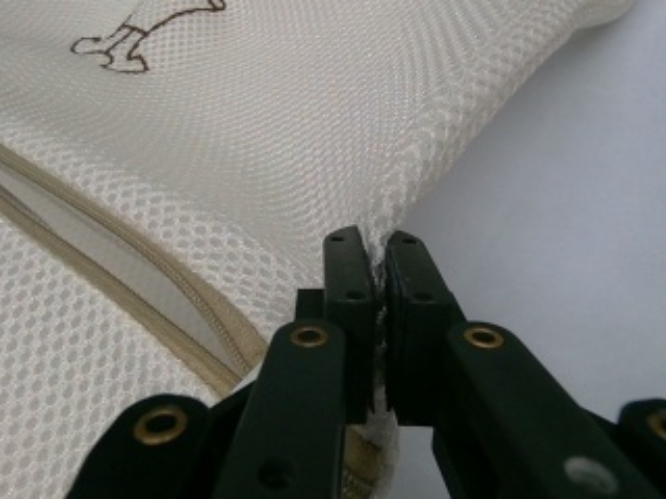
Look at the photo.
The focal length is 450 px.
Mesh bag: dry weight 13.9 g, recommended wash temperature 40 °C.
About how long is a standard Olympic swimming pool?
A standard Olympic swimming pool is 50 metres long.
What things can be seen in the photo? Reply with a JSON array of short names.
["mesh bag", "zipper", "embroidered design", "gripper", "pale surface"]
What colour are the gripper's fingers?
Black
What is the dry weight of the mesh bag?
The mesh bag's dry weight is 13.9 g.
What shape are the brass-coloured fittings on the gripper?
Round, like rings
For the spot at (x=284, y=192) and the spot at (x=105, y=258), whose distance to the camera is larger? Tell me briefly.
The more distant is the spot at (x=284, y=192).
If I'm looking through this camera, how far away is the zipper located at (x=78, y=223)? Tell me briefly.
12.7 cm.
